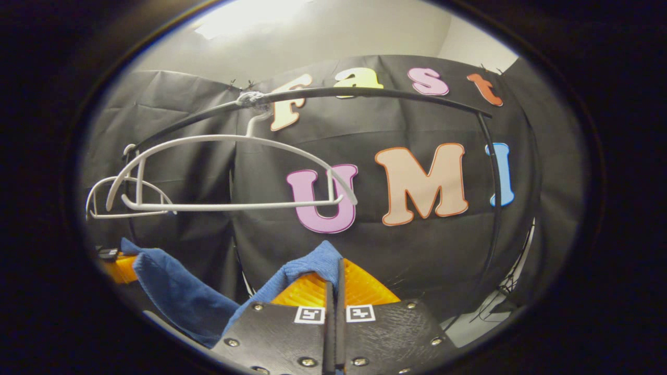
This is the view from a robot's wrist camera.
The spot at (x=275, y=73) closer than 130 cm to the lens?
yep
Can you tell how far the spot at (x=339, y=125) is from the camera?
roughly 61.6 cm
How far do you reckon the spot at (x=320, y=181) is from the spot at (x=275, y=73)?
roughly 88.3 cm
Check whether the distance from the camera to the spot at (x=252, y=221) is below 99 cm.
yep
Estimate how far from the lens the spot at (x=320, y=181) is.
roughly 63.5 cm
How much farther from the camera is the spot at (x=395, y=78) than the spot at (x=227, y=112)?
roughly 38.9 cm
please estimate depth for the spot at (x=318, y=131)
roughly 64.0 cm
